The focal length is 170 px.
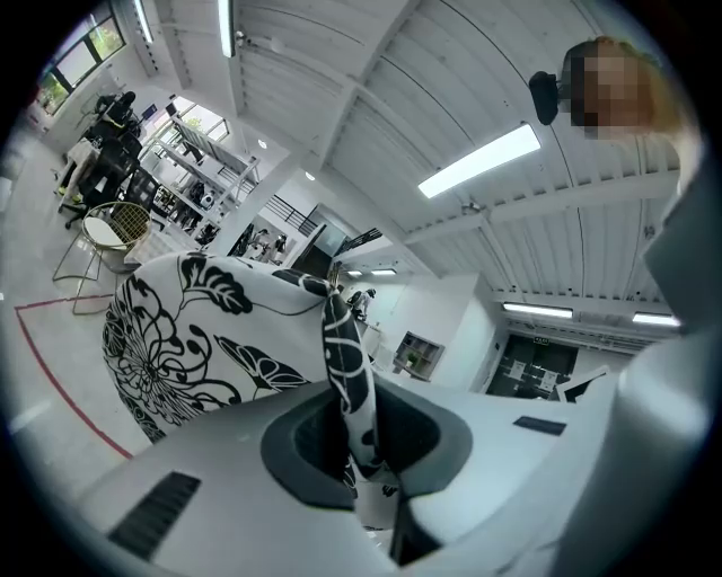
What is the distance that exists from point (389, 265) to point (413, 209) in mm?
2479

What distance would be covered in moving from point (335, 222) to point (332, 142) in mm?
6774

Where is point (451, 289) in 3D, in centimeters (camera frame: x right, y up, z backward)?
(180.3, -6.4, -309.2)

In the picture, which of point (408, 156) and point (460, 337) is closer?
point (408, 156)

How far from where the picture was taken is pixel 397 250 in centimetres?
363.3

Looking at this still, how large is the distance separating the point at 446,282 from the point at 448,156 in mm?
2450

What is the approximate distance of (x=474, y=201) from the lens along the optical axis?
1.500 m

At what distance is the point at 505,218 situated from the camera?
1.435 meters

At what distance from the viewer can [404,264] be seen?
4249 millimetres

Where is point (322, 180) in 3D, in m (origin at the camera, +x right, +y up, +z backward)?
(-0.613, 1.721, -2.495)

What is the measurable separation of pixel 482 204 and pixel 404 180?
1027mm

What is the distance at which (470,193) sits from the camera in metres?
1.615

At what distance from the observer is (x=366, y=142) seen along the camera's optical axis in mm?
1741

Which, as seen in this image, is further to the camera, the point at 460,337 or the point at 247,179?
the point at 460,337

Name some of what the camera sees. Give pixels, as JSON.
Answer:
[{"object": "cushion", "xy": [192, 338]}]

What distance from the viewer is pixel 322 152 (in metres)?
2.026

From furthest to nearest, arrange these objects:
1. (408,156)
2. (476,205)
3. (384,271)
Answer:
1. (384,271)
2. (408,156)
3. (476,205)

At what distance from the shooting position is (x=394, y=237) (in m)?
2.977
